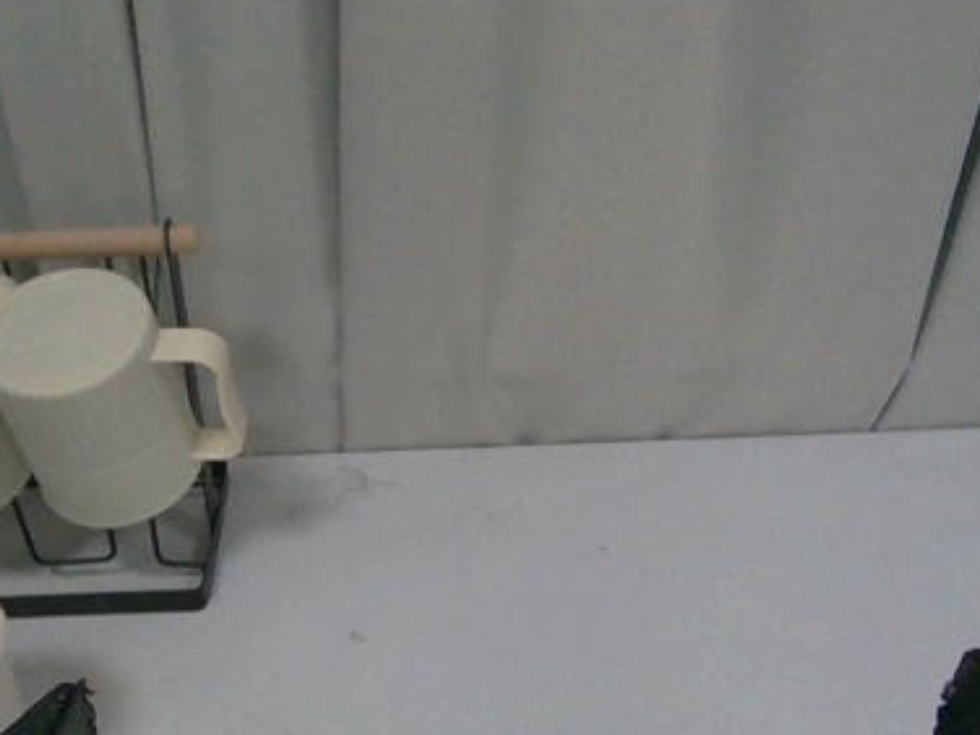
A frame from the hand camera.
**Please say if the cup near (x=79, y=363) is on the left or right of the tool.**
From what I can see, left.

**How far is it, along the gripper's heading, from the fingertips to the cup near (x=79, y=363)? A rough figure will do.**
Estimated 0.31 m.

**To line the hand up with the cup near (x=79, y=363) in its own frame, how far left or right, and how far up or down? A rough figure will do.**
It's 0.13 m left and 0.11 m down in the gripper's frame.

